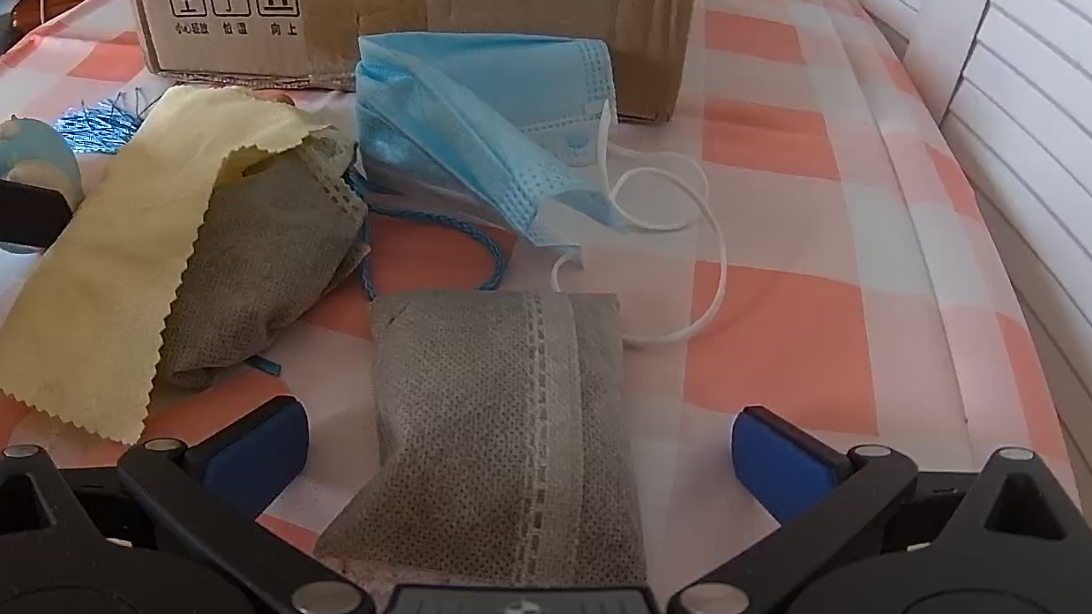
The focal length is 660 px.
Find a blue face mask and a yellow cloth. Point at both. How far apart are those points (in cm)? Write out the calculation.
Blue face mask: pixel (492, 119), depth ~ 16.1 cm
Yellow cloth: pixel (81, 338), depth ~ 13.6 cm
Gap in the image plane ~ 11.6 cm
Depth gap = 16.1 - 13.6 = 2.5 cm
Total distance = sqrt(gap in the image plane**2 + depth gap**2) = sqrt(11.6**2 + 2.5**2) = 11.9 cm
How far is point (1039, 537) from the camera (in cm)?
6.7
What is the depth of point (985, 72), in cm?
29.4
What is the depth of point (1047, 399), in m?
0.16
